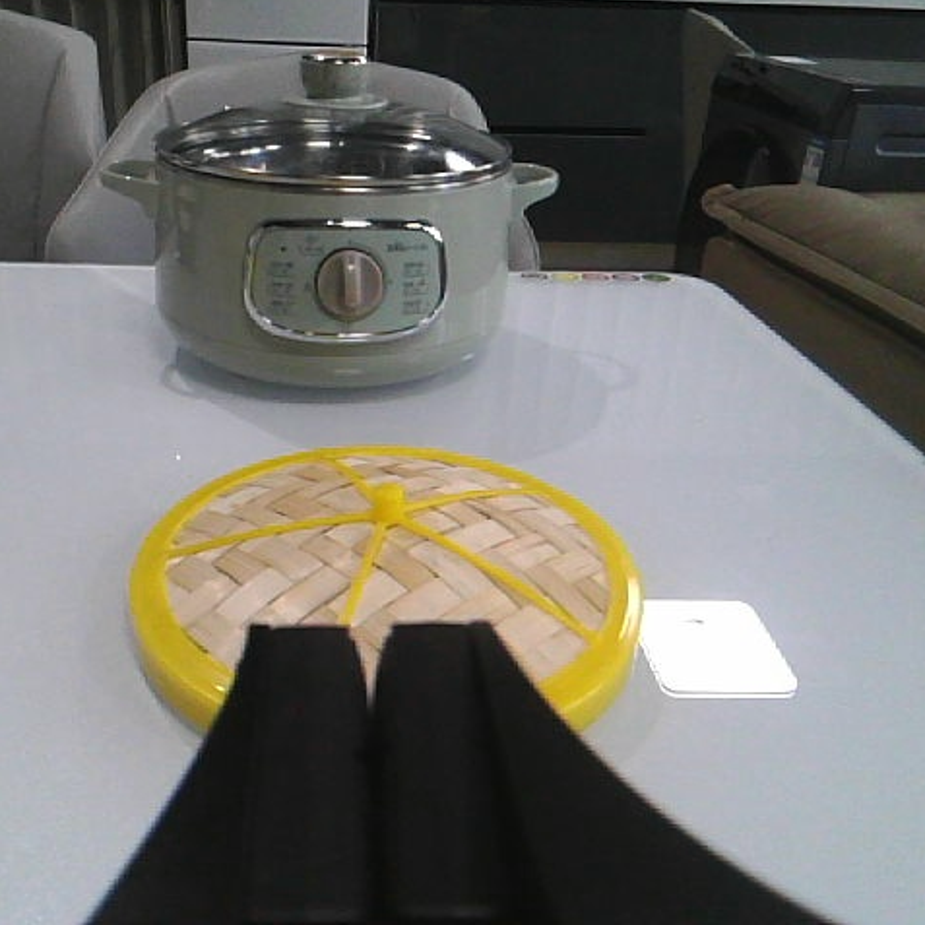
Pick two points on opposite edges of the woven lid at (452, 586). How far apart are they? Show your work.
True size ~ 21.5 cm
Edges: (132, 586), (638, 586)
Size in pixels = 638 - 132 = 506 px
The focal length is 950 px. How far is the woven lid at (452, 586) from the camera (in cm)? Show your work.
Distance = focal length * true size / size in pixels = 950 * 21.5 / 506 = 40.4 cm
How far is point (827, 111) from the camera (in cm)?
171.9
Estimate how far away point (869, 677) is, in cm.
39.6
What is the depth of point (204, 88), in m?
1.001
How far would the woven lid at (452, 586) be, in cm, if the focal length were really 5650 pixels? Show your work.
Distance = focal length * true size / size in pixels = 5650 * 21.5 / 506 = 240.1 cm
